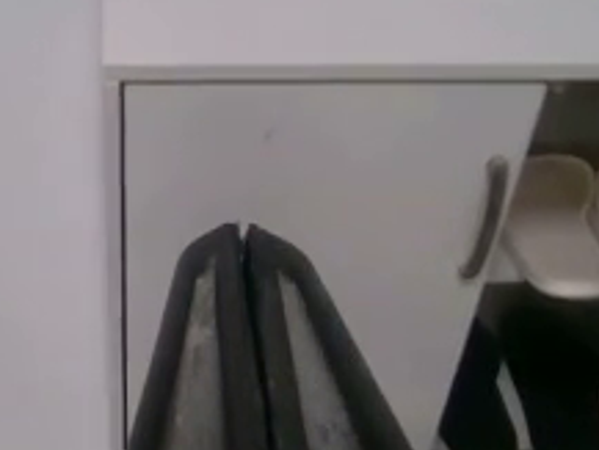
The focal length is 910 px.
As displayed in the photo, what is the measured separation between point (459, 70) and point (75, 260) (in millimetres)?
481

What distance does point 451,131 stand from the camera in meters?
0.515

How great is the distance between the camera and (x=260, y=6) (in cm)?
52.0

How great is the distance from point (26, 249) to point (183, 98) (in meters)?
0.428

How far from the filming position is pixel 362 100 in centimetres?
49.2

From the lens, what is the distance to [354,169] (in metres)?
0.516

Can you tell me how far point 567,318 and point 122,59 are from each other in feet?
2.041

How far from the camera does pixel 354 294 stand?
57.3 cm

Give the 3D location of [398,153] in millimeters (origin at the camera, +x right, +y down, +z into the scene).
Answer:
(52, -38, 517)

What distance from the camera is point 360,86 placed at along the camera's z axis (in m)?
0.487

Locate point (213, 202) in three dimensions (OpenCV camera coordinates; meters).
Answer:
(-0.049, -0.012, 0.508)

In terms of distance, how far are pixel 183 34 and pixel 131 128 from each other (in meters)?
0.059

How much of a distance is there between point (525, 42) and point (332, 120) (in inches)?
4.48

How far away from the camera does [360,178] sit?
521 mm

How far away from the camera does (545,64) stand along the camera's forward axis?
1.650 ft

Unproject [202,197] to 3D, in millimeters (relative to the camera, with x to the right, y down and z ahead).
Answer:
(-54, -15, 504)

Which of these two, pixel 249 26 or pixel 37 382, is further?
pixel 37 382

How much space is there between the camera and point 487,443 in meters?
0.818

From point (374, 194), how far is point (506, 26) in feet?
0.386
